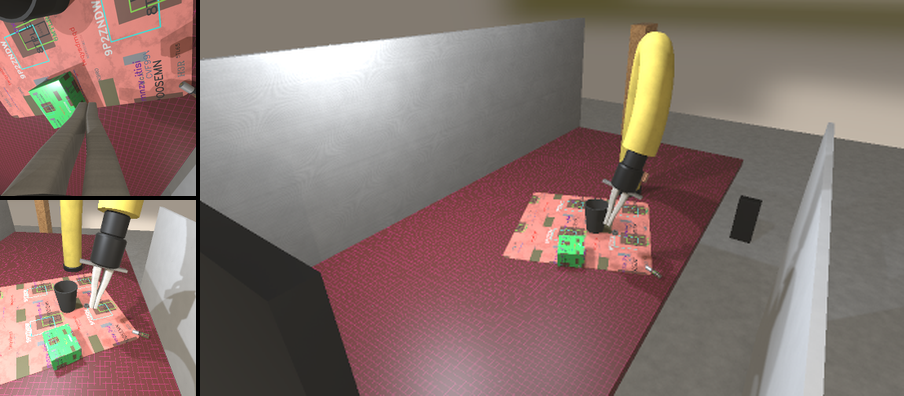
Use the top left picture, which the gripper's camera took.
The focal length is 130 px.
<question>State the up/down offset of the battery seen at 188,88 from the gripper's pointing line in the gripper's own frame. [millimeters] Number only. Count down as positive.</question>
<answer>-9</answer>
<question>how much distance between gripper fingers and the box seen at 57,98
[millimeters] Number only.</question>
<answer>95</answer>
<question>depth of the battery seen at 188,88
[millimeters] Number only.</question>
<answer>181</answer>
<question>If the gripper were to line up with the battery seen at 188,88, would it shift left or right?</question>
<answer>right</answer>
